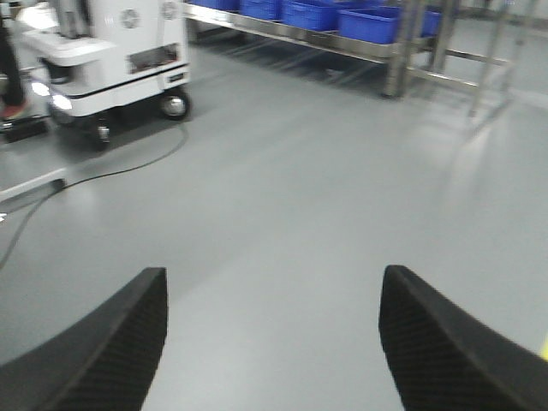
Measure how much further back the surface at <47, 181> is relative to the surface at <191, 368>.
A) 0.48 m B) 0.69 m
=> B)
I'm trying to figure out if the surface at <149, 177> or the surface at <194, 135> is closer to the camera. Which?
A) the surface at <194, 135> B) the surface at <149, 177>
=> B)
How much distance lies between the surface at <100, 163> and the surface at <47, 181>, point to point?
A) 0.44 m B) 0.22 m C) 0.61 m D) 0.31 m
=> D)
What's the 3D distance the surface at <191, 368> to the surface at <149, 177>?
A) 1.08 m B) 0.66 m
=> A)
